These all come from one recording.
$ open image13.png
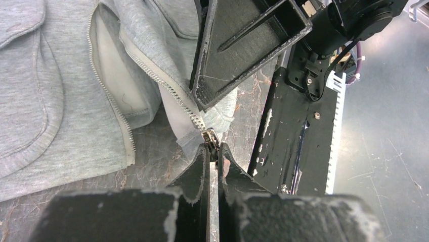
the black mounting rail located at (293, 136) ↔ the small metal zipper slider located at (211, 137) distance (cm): 20.8
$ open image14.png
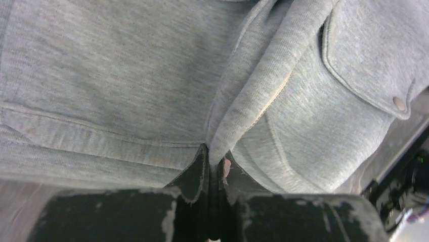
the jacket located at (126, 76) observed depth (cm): 14.0
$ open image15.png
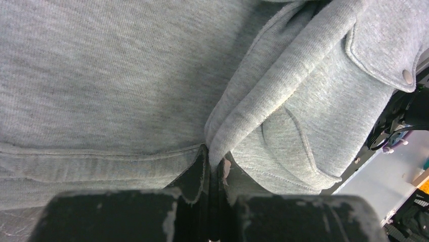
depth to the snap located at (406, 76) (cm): 23.0
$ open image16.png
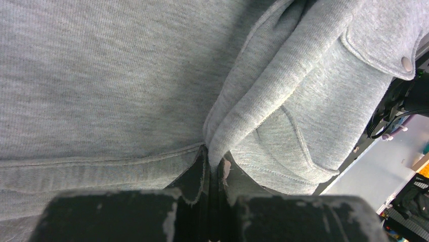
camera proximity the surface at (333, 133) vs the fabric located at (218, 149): fabric located at (218, 149)
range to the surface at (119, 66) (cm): 11.4
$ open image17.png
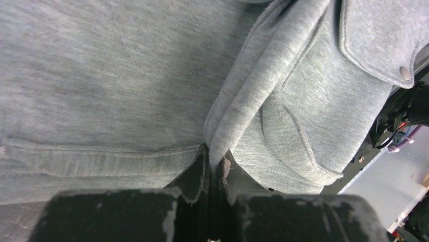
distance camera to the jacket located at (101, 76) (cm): 12.2
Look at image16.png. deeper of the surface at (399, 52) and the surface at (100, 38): surface at (399, 52)
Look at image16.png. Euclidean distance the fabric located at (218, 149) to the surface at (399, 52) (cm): 22.3
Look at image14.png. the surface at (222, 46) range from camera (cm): 15.6
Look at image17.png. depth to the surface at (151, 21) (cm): 12.5
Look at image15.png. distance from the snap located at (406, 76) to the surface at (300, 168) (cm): 16.4
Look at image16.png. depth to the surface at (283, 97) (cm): 12.2
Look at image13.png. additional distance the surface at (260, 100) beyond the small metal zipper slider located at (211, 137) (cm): 17.1
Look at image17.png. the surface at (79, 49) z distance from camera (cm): 11.2
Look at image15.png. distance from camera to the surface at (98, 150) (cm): 12.5
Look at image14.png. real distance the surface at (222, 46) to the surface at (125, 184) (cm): 11.7
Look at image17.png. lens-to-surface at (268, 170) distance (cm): 20.4
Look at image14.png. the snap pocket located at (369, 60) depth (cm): 20.5
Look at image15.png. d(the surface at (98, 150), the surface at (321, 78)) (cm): 17.8
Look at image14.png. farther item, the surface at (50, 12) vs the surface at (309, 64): surface at (309, 64)
